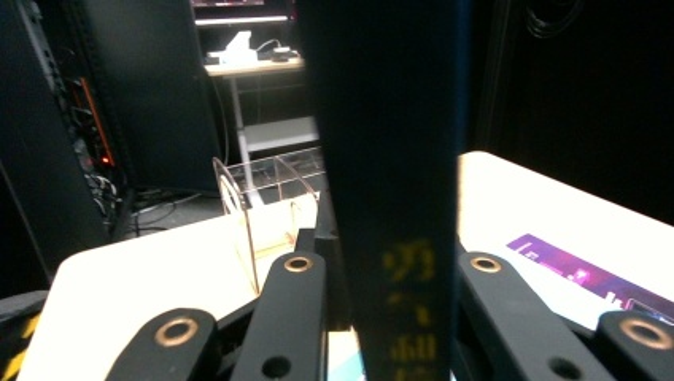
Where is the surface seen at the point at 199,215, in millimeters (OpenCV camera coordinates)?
(-746, 128, 1854)

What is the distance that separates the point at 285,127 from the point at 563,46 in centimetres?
138.6

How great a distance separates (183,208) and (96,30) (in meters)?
0.933

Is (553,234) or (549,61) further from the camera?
(549,61)

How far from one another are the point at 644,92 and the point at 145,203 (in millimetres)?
2306

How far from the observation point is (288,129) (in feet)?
6.658

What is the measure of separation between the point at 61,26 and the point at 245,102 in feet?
2.807

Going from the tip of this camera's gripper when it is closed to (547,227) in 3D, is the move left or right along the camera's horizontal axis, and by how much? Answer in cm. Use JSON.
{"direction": "right", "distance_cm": 30.0}

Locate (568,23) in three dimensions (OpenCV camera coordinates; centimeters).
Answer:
(88.3, -64.7, 131.2)

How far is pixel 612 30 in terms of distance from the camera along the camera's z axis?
47.03 inches

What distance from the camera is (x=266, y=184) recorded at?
1.532 feet

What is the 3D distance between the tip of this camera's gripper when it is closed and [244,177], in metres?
0.360

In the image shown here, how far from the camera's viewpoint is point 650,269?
423mm

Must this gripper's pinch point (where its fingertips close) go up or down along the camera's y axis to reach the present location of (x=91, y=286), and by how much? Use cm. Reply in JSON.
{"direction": "down", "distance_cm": 11.4}

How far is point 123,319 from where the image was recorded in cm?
38.4

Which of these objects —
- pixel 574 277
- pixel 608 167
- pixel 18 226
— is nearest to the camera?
pixel 574 277

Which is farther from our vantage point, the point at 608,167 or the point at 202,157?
the point at 202,157

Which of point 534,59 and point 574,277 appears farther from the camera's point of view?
point 534,59

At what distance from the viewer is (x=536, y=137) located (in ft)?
5.054

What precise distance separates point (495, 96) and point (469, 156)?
93.3 centimetres

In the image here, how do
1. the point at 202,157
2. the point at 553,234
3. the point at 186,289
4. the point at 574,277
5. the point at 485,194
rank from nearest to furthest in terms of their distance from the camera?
the point at 574,277, the point at 186,289, the point at 553,234, the point at 485,194, the point at 202,157

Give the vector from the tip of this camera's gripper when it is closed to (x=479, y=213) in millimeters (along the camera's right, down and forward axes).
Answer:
(216, 28, 436)

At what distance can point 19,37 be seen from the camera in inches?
41.96

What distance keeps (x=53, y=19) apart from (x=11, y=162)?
0.729 m

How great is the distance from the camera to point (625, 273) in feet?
1.372

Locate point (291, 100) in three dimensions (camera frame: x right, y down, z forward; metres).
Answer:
(-0.275, -0.537, 2.043)

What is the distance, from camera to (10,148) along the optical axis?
3.827 feet
